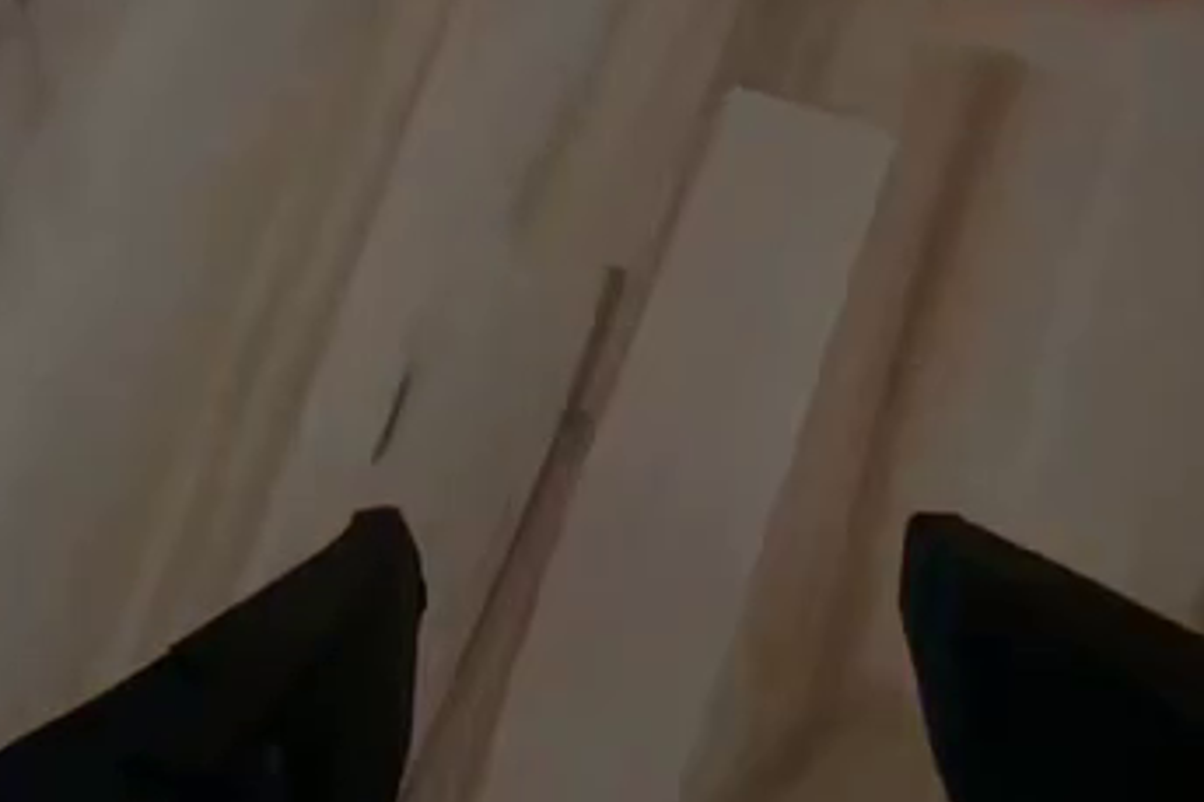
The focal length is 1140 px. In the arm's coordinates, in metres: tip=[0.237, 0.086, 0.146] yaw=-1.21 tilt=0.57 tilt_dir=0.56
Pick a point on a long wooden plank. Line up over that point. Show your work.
Long wooden plank: at (680, 488)
Going straight down, the gripper lands at: (706, 599)
Error right in the picture ≈ -0.005 m
Error up in the picture ≈ 0.026 m
Picture right, in the arm's axes = (cos(yaw), sin(yaw)) = (cos(-1.21), sin(-1.21)) = (0.353, -0.936)
Picture up, in the arm's axes = (-sin(yaw), cos(yaw)) = (0.936, 0.353)
Move = error right × picture right + error up × picture up = -0.005 × (0.353, -0.936) + 0.026 × (0.936, 0.353) = (0.023, 0.014) m
New position = tip + move = (0.237, 0.086) + (0.023, 0.014) = (0.260, 0.100) m
Distance to move = √(0.023² + 0.014²) = 0.027 m
Lined up already (within 0.02 m)? 0.027 ≥ 0.02, so no
